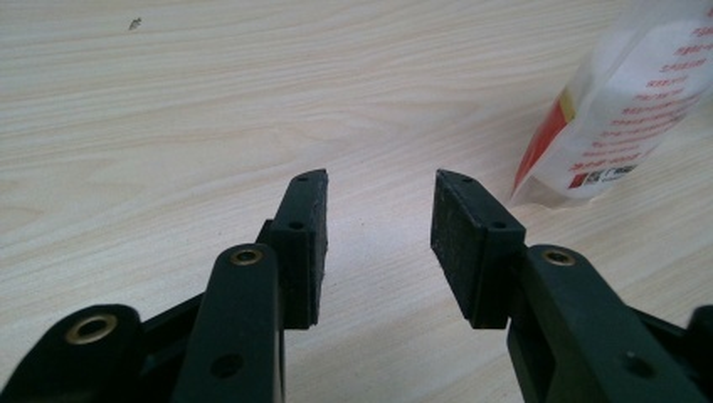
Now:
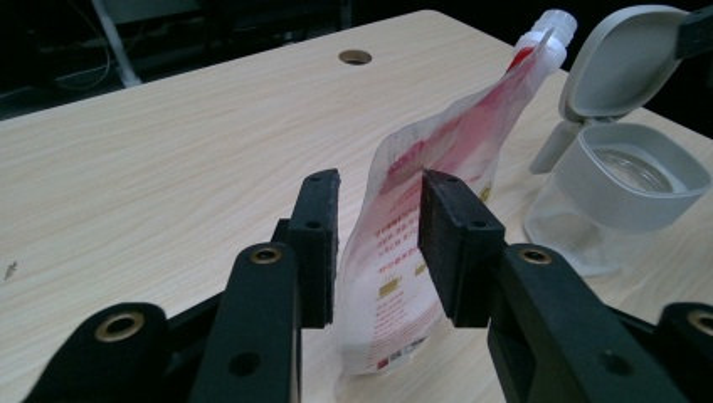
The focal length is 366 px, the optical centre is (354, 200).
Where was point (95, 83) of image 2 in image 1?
out of view
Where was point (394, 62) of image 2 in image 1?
out of view
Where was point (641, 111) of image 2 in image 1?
out of view
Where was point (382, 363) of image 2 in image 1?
[580, 179]
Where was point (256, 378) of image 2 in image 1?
on the gripper
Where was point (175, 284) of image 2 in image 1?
[311, 72]
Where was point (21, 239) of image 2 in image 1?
[148, 0]
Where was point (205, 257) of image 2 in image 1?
[345, 57]
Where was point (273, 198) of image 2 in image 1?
[419, 24]
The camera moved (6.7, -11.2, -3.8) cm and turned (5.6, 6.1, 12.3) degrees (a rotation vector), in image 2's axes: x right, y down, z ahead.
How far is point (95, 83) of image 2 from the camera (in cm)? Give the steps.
Match in image 1: out of view, so can't triangulate
Depth by eye ≈ 148.7 cm
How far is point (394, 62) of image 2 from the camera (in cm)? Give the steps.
Match in image 1: out of view, so can't triangulate
Depth by eye ≈ 53.0 cm
